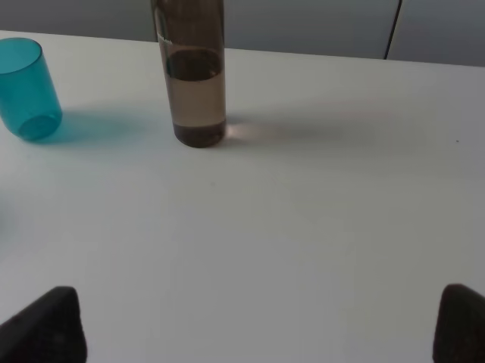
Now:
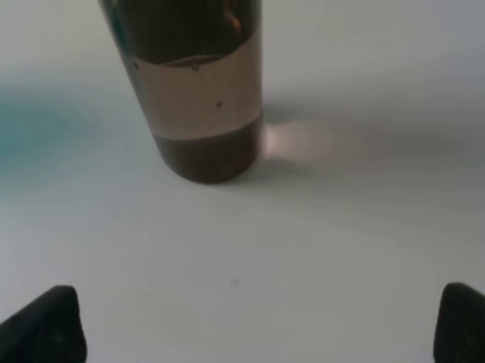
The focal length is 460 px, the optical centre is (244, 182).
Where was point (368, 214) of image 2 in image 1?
[264, 150]
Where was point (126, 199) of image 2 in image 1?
[145, 147]
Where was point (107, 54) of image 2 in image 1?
[129, 87]
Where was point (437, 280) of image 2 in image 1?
[294, 173]
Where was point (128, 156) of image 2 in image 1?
[144, 130]
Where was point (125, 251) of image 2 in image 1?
[146, 167]
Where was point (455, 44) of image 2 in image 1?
[311, 82]
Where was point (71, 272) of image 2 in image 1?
[120, 175]
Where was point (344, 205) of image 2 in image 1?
[253, 147]
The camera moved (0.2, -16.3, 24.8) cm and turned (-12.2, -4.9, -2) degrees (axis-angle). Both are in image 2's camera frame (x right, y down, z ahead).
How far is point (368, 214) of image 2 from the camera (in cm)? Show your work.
Same point in image 1: (264, 150)
Lens distortion: small
With the camera's turn undone = (264, 150) rotated by (12.2, 4.9, 2) degrees = (308, 49)
Parallax in y = 49 - 214 = -165 px
Pixels from centre = 49 - 182 = -133 px
Depth = (focal length * move down - pixels from centre * move ahead) / parallax = (460 * (-16.3) - (-133) * 24.8) / (-165) = (-7498 - (-3298.4)) / (-165) = -4199.6 / (-165) = 25.5 cm
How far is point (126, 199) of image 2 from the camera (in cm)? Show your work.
Same point in image 1: (145, 147)
Lens distortion: small
With the camera's turn undone = (145, 147) rotated by (12.2, 4.9, 2) degrees = (186, 44)
Parallax in y = 44 - 199 = -155 px
Pixels from centre = 44 - 182 = -138 px
Depth = (focal length * move down - pixels from centre * move ahead) / parallax = (460 * (-16.3) - (-138) * 24.8) / (-155) = (-7498 - (-3422.4)) / (-155) = -4075.6 / (-155) = 26.3 cm
